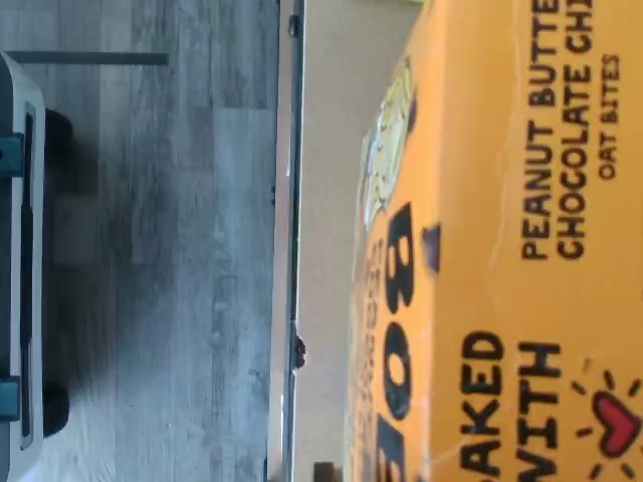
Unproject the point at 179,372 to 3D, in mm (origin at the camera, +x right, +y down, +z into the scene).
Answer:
(-239, 190, 962)

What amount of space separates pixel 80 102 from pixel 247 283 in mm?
384

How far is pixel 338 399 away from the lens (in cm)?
24.6

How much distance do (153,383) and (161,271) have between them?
0.176m

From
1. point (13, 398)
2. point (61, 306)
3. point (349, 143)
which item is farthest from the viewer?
point (61, 306)

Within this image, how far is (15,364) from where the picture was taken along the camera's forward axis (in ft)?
2.067

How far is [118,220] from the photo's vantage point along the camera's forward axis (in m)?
0.958

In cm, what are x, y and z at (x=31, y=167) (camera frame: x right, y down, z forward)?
(-32.5, -9.2, 66.5)

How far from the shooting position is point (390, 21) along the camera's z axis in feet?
0.825

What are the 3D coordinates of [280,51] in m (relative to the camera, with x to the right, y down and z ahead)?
(-0.074, -0.301, 0.915)

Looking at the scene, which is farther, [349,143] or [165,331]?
[165,331]

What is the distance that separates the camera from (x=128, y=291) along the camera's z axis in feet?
3.142

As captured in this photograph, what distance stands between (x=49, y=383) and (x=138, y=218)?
0.276 meters

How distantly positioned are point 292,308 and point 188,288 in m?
0.741

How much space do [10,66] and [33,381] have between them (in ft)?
1.107

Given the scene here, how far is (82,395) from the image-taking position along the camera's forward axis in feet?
3.115

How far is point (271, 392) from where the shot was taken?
35.63 inches

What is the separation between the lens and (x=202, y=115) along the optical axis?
0.971 meters

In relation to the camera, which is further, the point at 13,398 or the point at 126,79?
the point at 126,79

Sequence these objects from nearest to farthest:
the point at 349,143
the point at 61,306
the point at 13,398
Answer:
the point at 349,143, the point at 13,398, the point at 61,306

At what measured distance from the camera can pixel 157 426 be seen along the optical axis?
37.70 inches

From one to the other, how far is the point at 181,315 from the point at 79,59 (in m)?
0.432

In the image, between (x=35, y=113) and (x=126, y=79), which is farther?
(x=126, y=79)
